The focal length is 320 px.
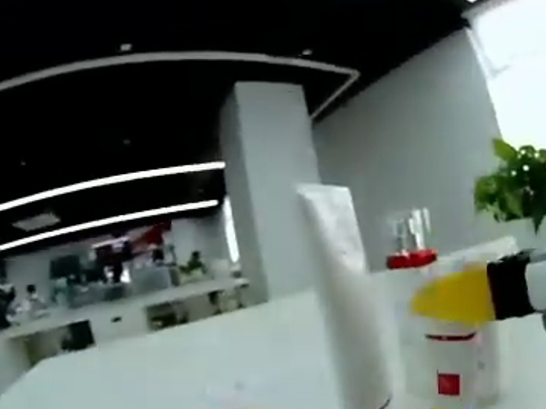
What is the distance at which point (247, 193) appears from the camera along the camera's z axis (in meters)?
2.802

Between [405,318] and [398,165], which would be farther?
[398,165]

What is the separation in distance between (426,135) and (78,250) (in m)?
4.796

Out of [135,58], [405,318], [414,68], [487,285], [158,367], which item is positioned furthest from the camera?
[414,68]

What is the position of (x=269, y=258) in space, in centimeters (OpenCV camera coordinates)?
(-3.4, 44.7, 267.0)

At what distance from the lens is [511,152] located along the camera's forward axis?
2.510ft

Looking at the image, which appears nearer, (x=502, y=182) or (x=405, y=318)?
(x=405, y=318)

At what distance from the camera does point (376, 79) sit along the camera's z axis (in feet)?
10.236

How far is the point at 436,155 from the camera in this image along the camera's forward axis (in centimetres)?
252.6

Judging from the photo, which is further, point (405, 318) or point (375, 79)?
point (375, 79)

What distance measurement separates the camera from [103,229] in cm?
449.9

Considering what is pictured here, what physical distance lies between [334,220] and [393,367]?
8.70 inches

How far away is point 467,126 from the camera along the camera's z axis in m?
2.216

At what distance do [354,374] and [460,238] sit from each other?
2612 mm

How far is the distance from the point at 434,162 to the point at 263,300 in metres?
1.928

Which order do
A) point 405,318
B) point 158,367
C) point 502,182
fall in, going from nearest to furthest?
1. point 405,318
2. point 158,367
3. point 502,182

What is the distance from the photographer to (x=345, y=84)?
3402mm

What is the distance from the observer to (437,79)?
2.440m

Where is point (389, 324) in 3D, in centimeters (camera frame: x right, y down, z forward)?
(19.0, 19.7, 47.9)

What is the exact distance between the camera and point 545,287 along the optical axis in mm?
89

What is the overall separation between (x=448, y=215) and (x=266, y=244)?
157.3cm

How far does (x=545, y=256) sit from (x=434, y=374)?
0.174 m

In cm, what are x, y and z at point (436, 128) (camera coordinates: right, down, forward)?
(137.3, -72.6, 250.6)
